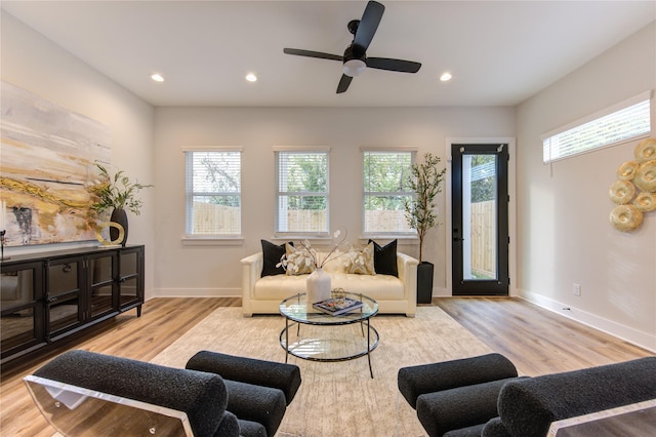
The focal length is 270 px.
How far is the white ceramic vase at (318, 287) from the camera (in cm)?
241.4
